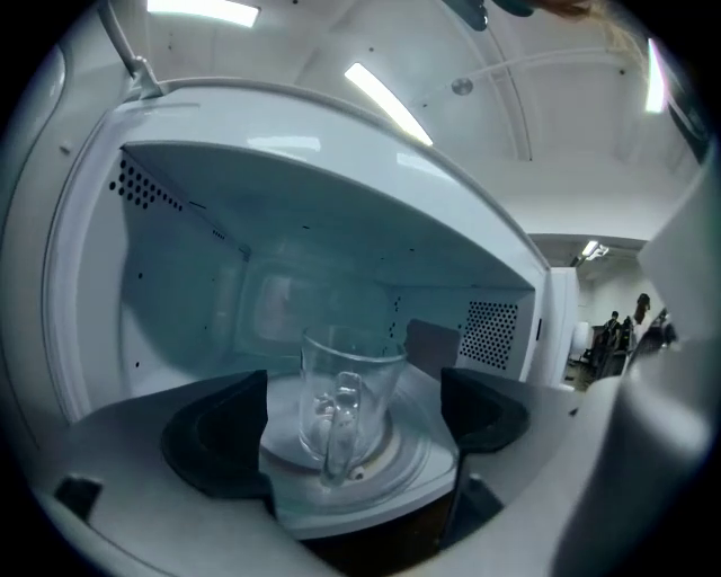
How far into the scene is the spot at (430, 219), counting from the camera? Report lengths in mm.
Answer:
Depth: 67mm.
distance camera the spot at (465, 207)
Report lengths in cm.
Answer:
Roughly 7.3cm from the viewpoint.
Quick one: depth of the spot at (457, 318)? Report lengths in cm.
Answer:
Estimated at 19.7cm.
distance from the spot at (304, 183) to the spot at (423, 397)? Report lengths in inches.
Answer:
10.7in or so.
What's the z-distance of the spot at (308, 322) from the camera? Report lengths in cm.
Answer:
That's 30.6cm.
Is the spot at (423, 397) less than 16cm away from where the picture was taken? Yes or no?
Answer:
no
